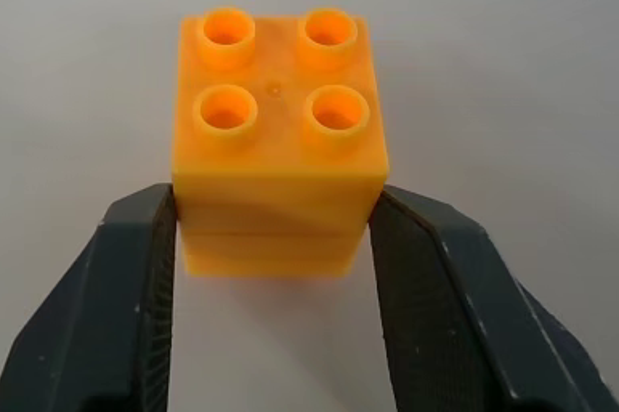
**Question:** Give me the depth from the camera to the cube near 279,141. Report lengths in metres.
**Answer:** I'd say 0.093 m.

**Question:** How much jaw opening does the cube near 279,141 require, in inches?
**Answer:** Best guess: 1.2 in.

